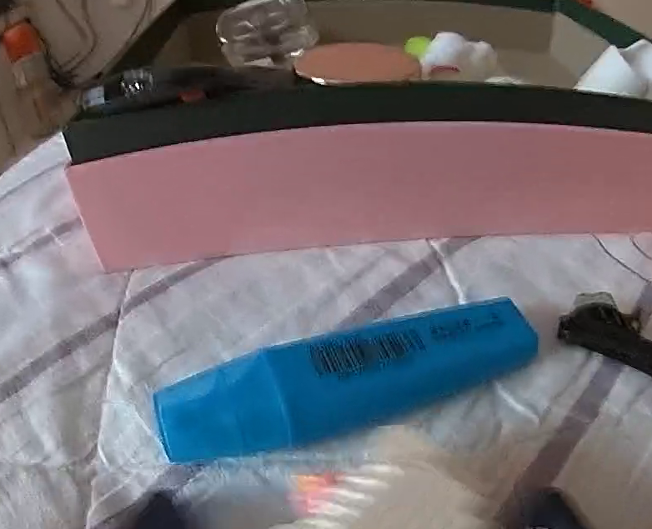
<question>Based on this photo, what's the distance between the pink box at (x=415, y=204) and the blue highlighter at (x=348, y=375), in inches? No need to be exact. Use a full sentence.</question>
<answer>distance from the pink box at (x=415, y=204) to the blue highlighter at (x=348, y=375) is roughly 3 in</answer>
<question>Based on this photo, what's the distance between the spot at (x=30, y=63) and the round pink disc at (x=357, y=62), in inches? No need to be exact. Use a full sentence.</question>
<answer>distance from the spot at (x=30, y=63) to the round pink disc at (x=357, y=62) is roughly 39 in</answer>
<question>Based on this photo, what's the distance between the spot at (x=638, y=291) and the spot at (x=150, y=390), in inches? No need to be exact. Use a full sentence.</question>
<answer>distance from the spot at (x=638, y=291) to the spot at (x=150, y=390) is roughly 6 in</answer>
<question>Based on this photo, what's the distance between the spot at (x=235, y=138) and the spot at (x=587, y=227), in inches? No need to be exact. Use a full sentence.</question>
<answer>distance from the spot at (x=235, y=138) to the spot at (x=587, y=227) is roughly 5 in</answer>
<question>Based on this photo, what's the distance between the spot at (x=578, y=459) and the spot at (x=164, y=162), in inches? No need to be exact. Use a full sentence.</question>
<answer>distance from the spot at (x=578, y=459) to the spot at (x=164, y=162) is roughly 6 in</answer>
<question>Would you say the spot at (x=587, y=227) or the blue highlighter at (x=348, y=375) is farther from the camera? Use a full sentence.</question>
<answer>From the camera's viewpoint, the farther of the spot at (x=587, y=227) and the blue highlighter at (x=348, y=375) is the spot at (x=587, y=227).</answer>
